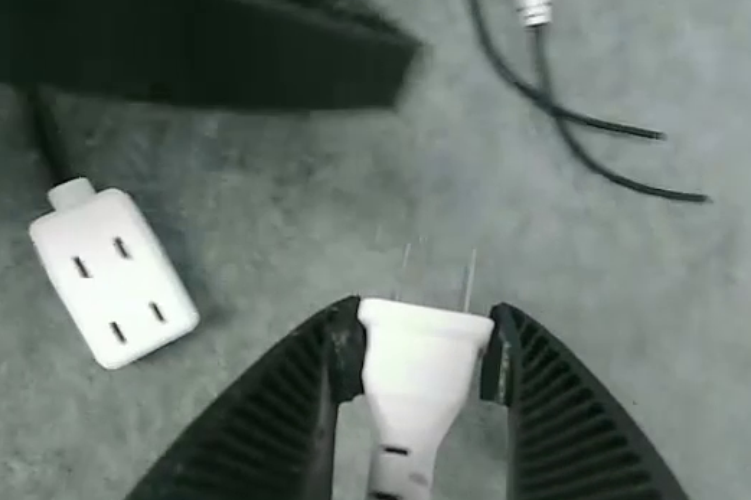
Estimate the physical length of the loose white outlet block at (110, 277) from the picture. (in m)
0.057
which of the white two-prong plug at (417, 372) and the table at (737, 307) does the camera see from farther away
table
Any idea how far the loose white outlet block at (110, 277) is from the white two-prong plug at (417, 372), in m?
0.126
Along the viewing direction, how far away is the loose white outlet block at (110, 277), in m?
0.200
